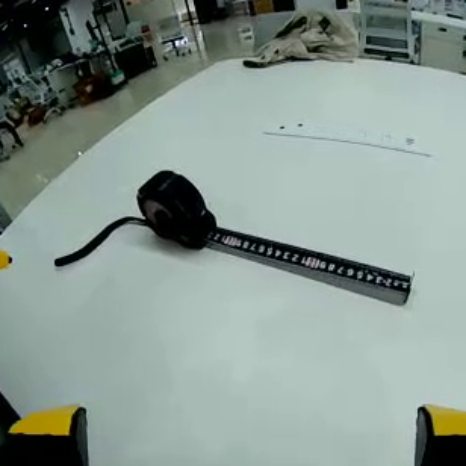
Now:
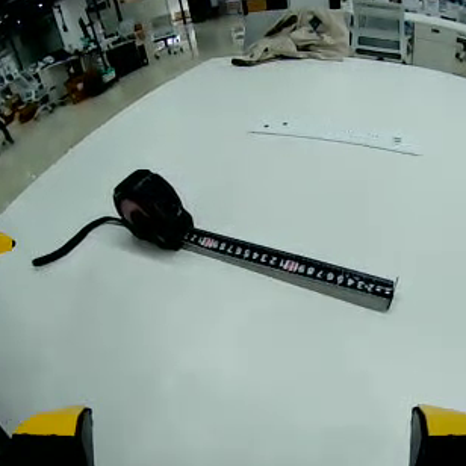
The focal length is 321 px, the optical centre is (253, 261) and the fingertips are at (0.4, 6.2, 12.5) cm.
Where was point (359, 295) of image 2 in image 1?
[377, 290]
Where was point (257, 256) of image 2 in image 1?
[280, 253]
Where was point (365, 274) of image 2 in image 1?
[383, 270]
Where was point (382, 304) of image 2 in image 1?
[400, 298]
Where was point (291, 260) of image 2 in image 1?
[312, 258]
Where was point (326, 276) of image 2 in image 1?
[346, 271]
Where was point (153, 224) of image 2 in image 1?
[177, 224]
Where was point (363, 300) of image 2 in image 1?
[382, 294]
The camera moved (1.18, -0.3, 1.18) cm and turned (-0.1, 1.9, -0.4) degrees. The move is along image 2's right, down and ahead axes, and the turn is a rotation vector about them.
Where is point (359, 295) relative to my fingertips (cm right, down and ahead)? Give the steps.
In image 1: (377, 290)
Lens distortion: small
Corrected for the turn = (377, 290) rotated by (0.1, -1.9, 0.4) degrees = (365, 290)
Disparity in x = 365 − 359 = 6 px, too small to triangulate
Depth ≈ 28.0 cm
Right of the camera ≈ 9.6 cm
Down from the camera ≈ 3.1 cm
From the fingertips = (right, down, depth) − fingertips = (9.6, 3.1, 28.0) − (0.4, 6.2, 12.5) = (9.2, -3.1, 15.5) cm
Between the fingers? no
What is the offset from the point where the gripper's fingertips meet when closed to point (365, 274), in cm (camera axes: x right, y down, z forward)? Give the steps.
In image 1: (383, 270)
Lens distortion: small
Corrected for the turn = (383, 270) rotated by (0.1, -1.9, 0.4) degrees = (371, 270)
Disparity in x = 371 − 365 = 6 px, too small to triangulate
Depth ≈ 28.7 cm
Right of the camera ≈ 10.4 cm
Down from the camera ≈ 1.2 cm
From the fingertips = (right, down, depth) − fingertips = (10.4, 1.2, 28.7) − (0.4, 6.2, 12.5) = (10.0, -5.0, 16.2) cm
Between the fingers? no
